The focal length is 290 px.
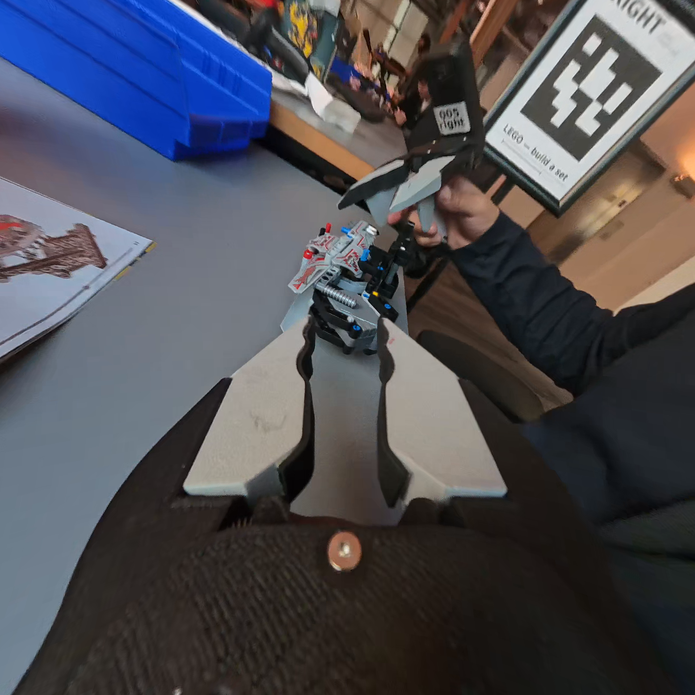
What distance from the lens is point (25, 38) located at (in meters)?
0.277

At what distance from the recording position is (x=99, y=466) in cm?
12.6

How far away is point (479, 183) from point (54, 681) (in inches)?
47.17

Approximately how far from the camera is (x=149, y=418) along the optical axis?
14.8cm

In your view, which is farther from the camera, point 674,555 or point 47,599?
point 674,555

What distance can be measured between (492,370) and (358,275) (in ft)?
1.022

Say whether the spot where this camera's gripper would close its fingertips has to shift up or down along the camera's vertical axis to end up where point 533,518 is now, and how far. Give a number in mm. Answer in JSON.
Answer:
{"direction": "down", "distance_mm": 49}

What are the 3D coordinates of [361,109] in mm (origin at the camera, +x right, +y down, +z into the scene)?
(44, -759, 929)

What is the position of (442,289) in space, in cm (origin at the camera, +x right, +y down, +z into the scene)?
(80.8, -49.6, 249.0)

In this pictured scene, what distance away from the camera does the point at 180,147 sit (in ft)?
1.052

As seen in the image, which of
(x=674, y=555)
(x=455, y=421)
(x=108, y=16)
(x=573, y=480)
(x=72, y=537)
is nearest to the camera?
(x=455, y=421)

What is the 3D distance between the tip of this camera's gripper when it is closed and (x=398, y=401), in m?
0.075

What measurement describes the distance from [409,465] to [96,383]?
16.2cm

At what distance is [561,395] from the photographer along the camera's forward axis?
2.253 m

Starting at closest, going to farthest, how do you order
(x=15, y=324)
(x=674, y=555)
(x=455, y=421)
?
1. (x=455, y=421)
2. (x=15, y=324)
3. (x=674, y=555)

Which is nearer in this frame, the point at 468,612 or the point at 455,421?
the point at 468,612

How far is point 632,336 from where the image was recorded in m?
0.324

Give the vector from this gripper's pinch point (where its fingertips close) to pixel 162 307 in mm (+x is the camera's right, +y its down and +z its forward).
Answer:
(-124, -12, 43)

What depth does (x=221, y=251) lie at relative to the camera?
0.264 meters

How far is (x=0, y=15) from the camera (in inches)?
10.58

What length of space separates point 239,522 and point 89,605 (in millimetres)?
24

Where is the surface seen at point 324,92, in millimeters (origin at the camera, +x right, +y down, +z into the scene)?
(-43, -480, 548)

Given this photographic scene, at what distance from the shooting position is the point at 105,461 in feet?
0.422

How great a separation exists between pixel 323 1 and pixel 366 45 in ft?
15.472

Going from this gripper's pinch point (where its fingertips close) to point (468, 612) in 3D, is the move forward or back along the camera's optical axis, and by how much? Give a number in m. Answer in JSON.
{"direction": "back", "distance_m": 0.109}

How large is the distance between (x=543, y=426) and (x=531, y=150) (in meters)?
0.578

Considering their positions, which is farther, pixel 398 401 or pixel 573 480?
pixel 573 480
